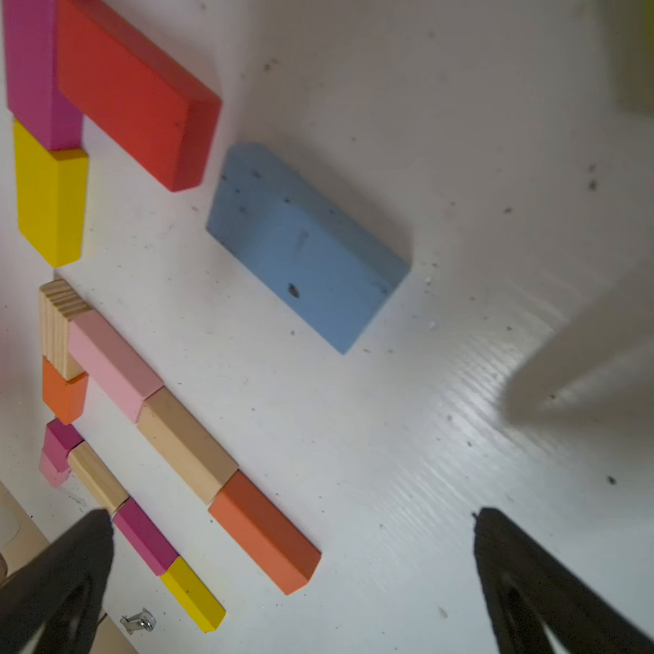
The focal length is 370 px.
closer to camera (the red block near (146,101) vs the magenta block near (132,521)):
The red block.
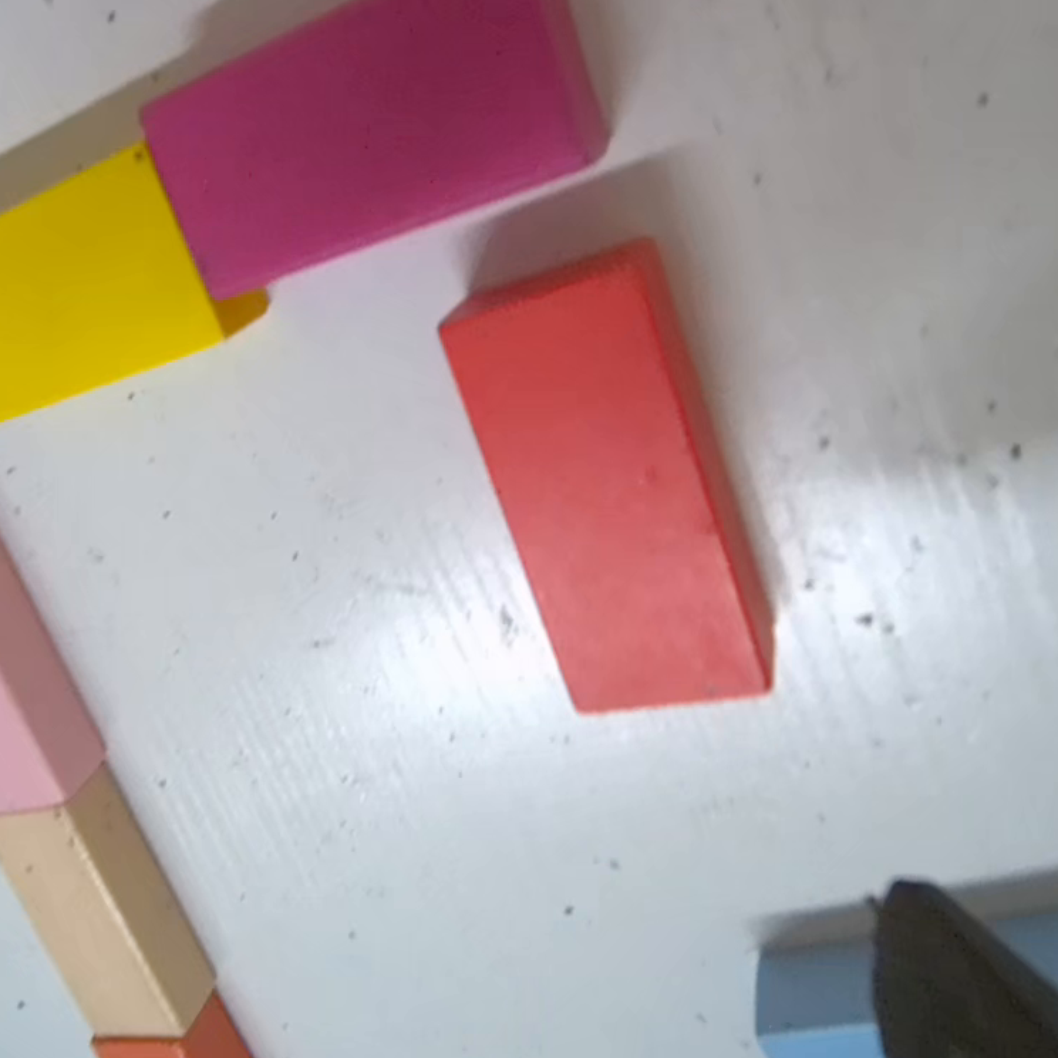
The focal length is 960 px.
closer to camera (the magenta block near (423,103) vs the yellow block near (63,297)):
The magenta block.
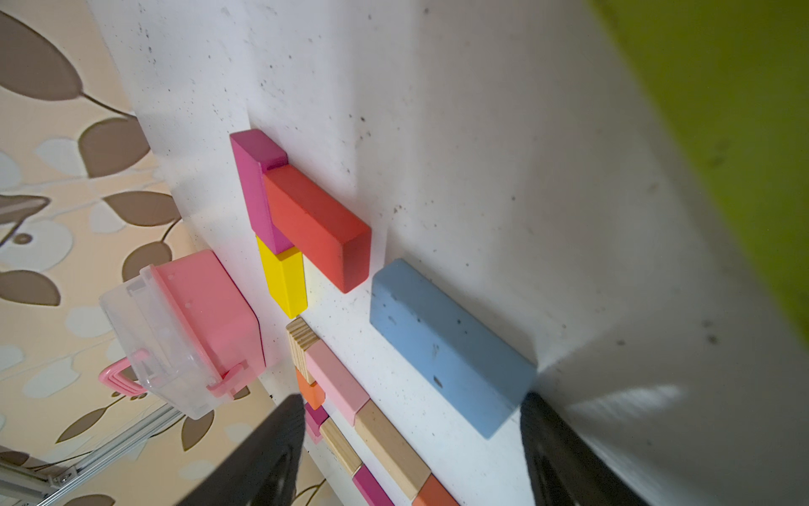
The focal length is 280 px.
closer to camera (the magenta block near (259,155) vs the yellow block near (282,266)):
The magenta block.
